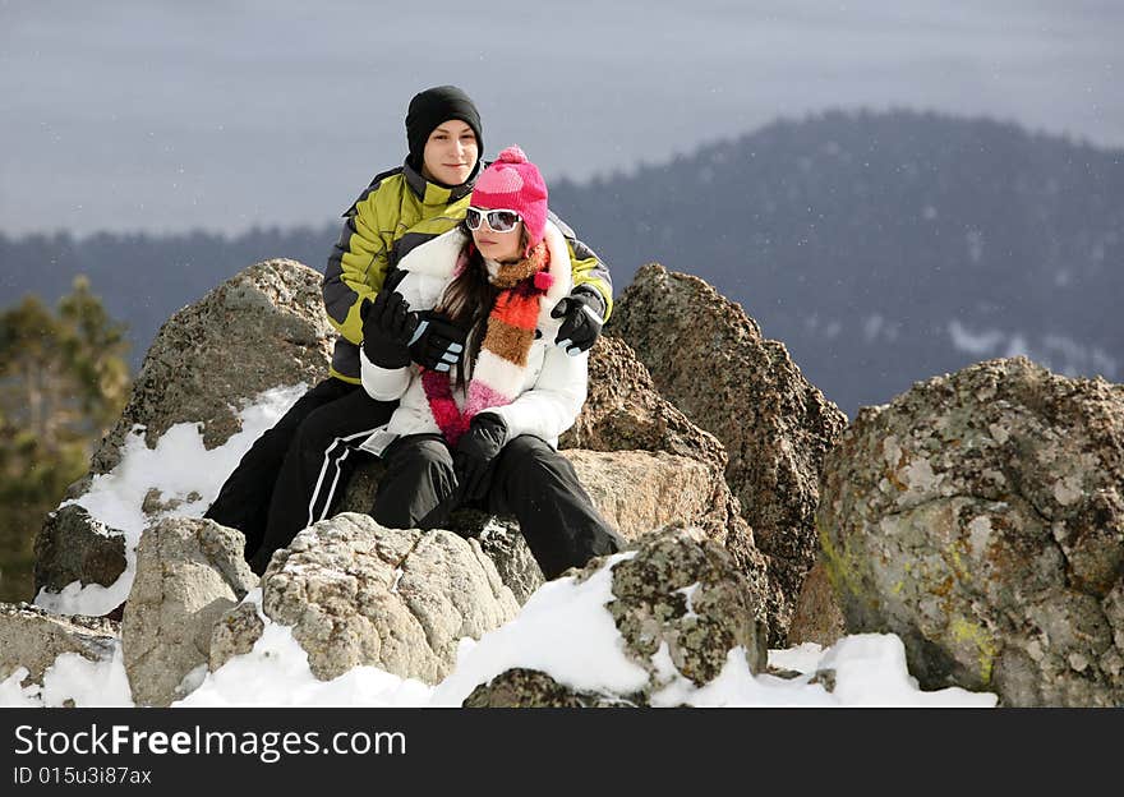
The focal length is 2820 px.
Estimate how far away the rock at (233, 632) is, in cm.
830.5
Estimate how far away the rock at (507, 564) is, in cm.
1126.6
